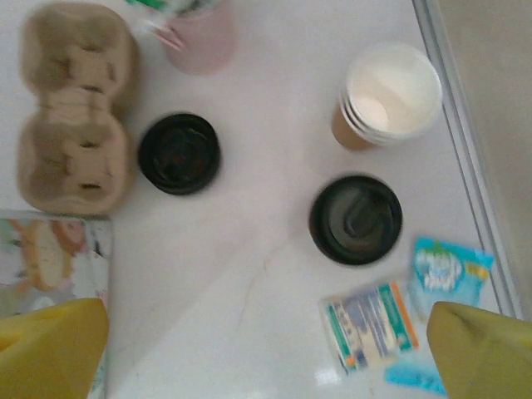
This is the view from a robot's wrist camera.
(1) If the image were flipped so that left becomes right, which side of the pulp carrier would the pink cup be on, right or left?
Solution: left
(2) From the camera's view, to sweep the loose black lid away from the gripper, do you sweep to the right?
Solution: no
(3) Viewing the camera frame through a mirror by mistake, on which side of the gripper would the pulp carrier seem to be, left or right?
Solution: right
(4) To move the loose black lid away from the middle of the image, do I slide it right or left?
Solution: left
